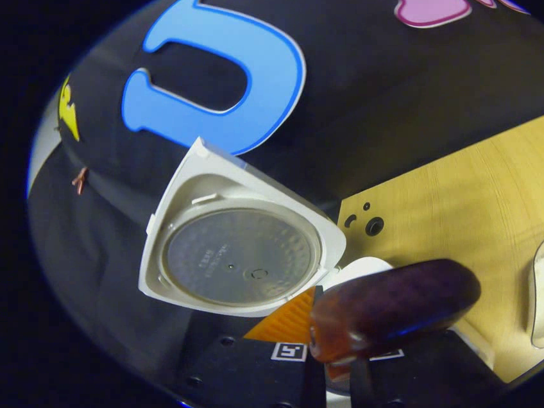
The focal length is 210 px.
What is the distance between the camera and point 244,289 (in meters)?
0.249

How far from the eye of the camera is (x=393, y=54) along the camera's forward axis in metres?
0.144

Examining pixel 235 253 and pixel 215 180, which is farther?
pixel 235 253

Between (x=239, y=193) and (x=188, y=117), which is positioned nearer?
(x=239, y=193)

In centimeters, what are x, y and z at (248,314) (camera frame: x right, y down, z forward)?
(-4.8, 19.2, 28.2)

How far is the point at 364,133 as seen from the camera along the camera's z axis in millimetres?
287

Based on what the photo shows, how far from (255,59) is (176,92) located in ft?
0.432

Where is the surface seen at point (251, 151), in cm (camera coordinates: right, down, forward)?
(-3.7, -9.9, 33.8)

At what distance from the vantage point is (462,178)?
0.289 meters

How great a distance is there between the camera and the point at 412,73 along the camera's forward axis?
16.1cm

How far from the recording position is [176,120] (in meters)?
0.270

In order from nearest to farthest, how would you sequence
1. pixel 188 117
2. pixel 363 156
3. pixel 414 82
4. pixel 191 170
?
pixel 191 170, pixel 414 82, pixel 188 117, pixel 363 156

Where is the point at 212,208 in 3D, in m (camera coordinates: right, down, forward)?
(-0.052, 0.005, 0.173)

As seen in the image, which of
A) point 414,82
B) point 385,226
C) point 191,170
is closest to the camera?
point 191,170

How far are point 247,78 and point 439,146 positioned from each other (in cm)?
35.3

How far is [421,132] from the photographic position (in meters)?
0.256

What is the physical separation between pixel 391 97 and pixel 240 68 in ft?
0.664

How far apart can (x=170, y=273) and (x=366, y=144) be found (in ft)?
1.186

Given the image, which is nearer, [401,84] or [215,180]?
[215,180]

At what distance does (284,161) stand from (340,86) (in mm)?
186

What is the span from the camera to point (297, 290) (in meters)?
0.276

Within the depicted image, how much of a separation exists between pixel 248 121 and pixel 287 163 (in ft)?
0.430

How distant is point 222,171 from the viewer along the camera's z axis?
0.500ft
